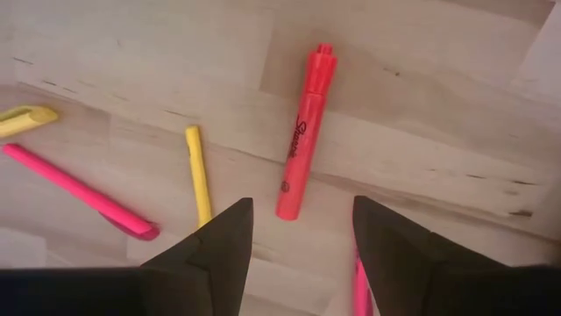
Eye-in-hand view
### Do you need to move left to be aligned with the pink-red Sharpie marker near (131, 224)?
yes

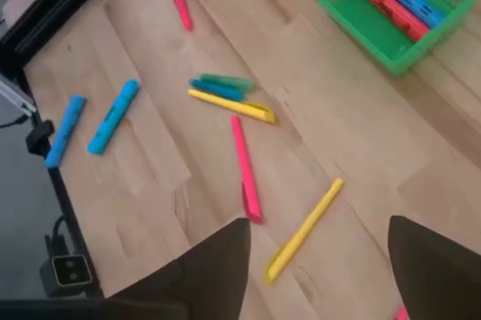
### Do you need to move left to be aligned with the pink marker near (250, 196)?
yes

